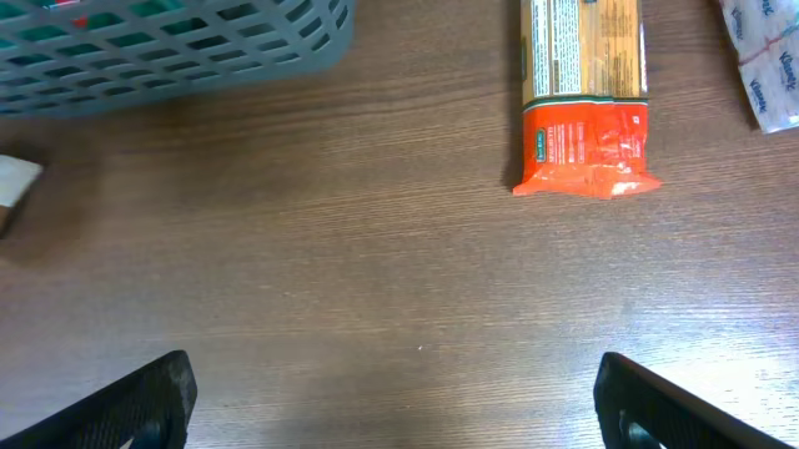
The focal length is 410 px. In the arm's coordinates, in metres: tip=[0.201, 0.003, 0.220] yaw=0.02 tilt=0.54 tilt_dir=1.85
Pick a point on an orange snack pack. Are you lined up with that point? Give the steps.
Orange snack pack: pixel (583, 70)
Going straight down, the gripper lands at: (441, 293)
Error right in the image ≈ 0.103 m
Error up in the image ≈ 0.162 m
Image right, in the arm's axes = (cos(yaw), sin(yaw)) = (cos(0.02), sin(0.02)) = (1.000, 0.020)
Image up, in the arm's axes = (-sin(yaw), cos(yaw)) = (-0.020, 1.000)
Move = error right * image right + error up * image up = 0.103 * (1.000, 0.020) + 0.162 * (-0.020, 1.000) = (0.100, 0.164) m
New position = tip + move = (0.201, 0.003) + (0.100, 0.164) = (0.301, 0.167) m
Length of the move = sqrt(0.100^2 + 0.164^2) = 0.192 m
Lined up (within 0.02 m)? 0.192 >= 0.02, so no
